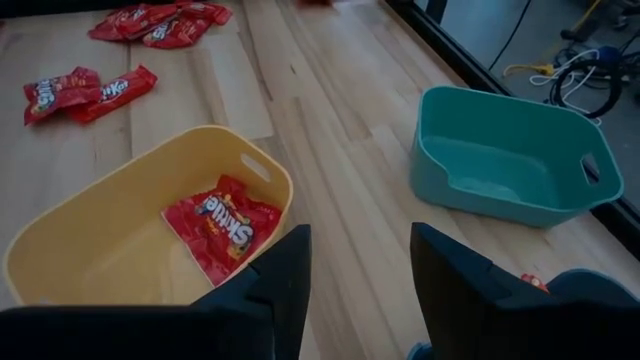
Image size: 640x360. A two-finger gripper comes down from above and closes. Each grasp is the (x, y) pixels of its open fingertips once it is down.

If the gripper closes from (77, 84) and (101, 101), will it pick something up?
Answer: No

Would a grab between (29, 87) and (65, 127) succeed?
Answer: Yes

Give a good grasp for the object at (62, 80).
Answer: [[22, 110], [108, 79]]

